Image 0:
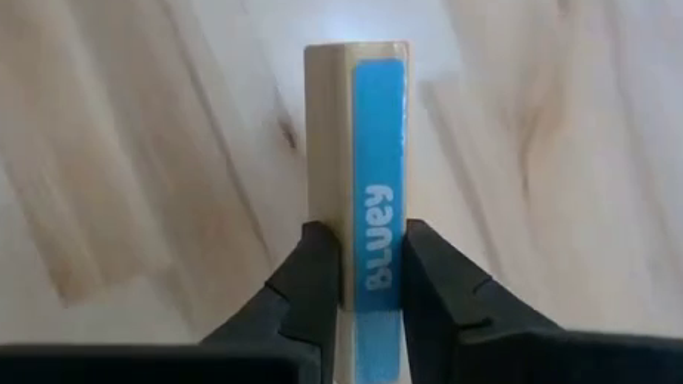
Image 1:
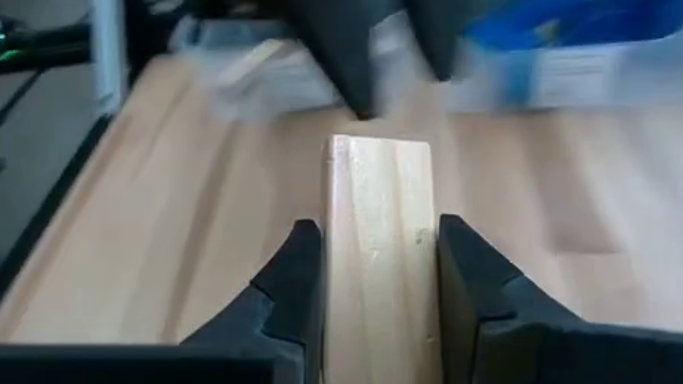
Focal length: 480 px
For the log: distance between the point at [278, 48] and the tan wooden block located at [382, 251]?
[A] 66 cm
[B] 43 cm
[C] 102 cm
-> [B] 43 cm
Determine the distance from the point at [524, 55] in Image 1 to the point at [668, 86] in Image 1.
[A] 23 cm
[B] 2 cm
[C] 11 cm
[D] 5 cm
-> [C] 11 cm
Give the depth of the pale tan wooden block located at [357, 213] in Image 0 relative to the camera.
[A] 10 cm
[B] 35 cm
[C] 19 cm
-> [A] 10 cm
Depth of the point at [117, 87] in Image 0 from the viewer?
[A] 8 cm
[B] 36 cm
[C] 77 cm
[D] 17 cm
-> [D] 17 cm
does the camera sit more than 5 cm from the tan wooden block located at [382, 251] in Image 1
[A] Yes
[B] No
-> [A] Yes
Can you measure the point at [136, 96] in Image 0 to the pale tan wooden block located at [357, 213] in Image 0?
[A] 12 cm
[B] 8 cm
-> [A] 12 cm
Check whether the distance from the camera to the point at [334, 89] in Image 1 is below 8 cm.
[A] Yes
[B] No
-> [B] No
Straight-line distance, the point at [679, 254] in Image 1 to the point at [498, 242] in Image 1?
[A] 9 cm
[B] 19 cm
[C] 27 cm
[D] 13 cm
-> [A] 9 cm
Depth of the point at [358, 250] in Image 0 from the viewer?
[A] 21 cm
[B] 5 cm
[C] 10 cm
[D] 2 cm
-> [C] 10 cm
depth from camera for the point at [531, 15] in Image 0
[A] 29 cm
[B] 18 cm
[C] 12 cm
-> [B] 18 cm
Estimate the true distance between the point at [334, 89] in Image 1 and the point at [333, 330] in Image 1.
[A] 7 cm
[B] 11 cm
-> [B] 11 cm
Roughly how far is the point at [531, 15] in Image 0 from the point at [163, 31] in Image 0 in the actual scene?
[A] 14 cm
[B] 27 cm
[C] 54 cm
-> [A] 14 cm
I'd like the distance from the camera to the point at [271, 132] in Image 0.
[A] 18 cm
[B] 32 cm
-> [A] 18 cm
